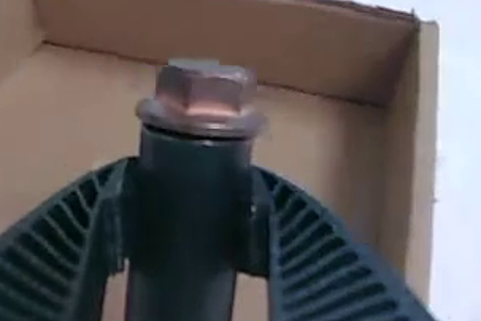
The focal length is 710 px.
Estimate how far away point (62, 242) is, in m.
0.104
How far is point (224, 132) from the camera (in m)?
0.115
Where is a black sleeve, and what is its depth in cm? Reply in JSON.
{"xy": [180, 232], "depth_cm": 11.7}
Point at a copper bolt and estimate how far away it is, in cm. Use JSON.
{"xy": [197, 99], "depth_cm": 11.6}
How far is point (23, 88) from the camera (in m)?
0.263
